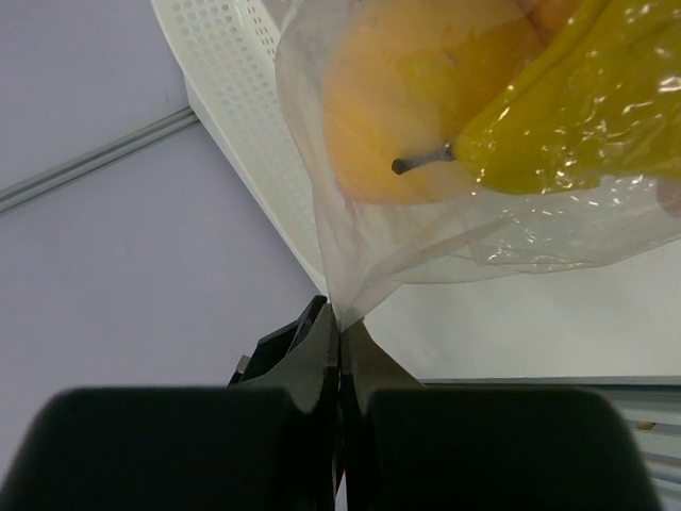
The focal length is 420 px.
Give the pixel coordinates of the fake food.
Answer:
(426, 73)

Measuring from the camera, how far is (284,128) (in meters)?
0.473

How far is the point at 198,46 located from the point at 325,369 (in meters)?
0.465

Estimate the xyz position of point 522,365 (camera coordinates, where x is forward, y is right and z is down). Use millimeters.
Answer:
(387, 166, 98)

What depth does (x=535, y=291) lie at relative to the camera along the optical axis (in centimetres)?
31.5

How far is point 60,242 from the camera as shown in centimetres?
79.5

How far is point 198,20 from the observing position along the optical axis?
17.19 inches

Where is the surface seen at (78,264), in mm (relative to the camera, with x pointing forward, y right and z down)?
(793, -512, 8)

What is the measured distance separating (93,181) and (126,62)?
264 mm

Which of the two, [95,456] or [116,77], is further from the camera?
[116,77]

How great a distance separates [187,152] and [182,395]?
96.1 centimetres

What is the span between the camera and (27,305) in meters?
0.754

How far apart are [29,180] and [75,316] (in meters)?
0.278

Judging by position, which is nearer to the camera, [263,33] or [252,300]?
[263,33]

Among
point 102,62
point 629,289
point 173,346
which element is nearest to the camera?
point 629,289

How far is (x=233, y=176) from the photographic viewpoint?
0.913 meters

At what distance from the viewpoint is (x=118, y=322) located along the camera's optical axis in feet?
2.568

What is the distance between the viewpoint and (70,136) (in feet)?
2.506
